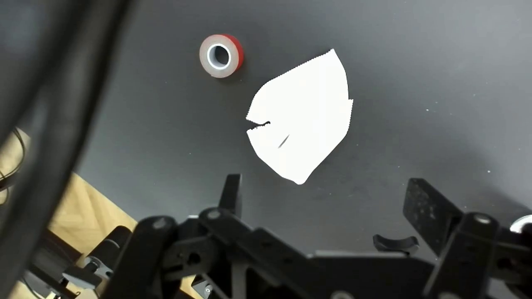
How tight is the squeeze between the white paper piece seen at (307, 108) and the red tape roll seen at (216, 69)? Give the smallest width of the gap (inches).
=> 1.6 inches.
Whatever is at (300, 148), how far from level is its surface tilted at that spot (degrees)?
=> 0°.
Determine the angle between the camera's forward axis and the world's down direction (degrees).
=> 27°.
